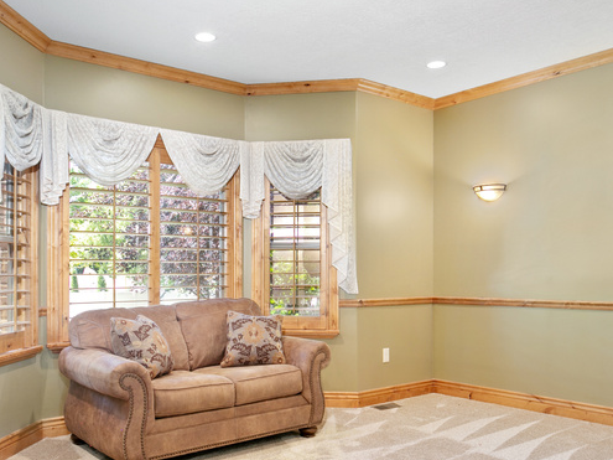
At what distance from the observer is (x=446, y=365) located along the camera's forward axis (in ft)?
17.8

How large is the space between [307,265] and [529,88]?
2303 mm

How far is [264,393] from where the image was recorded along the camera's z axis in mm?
3662

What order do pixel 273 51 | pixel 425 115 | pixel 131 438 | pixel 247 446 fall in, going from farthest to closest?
1. pixel 425 115
2. pixel 273 51
3. pixel 247 446
4. pixel 131 438

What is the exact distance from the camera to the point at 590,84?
4.74 metres

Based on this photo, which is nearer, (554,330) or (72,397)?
(72,397)

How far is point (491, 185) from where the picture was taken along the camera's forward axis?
5172 millimetres

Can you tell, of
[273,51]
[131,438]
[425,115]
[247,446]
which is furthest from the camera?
[425,115]

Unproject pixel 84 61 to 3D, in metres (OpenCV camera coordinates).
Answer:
(-1.62, -1.21, 4.20)

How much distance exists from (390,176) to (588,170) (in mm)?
1503

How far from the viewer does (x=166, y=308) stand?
13.4ft

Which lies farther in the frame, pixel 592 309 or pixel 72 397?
pixel 592 309

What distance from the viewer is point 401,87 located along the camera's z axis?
531 centimetres

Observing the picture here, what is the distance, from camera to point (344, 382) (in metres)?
4.84

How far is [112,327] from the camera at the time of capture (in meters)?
3.54

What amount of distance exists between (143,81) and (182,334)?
1.97 m

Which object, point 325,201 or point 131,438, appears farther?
point 325,201

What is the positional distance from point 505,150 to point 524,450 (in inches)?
100

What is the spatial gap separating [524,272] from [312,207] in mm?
1835

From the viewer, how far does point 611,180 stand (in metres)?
4.58

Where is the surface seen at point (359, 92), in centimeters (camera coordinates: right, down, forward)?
(42, -113, 508)

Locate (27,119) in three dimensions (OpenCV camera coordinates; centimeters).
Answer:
(-181, -70, 366)

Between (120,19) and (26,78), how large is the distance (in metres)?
0.75
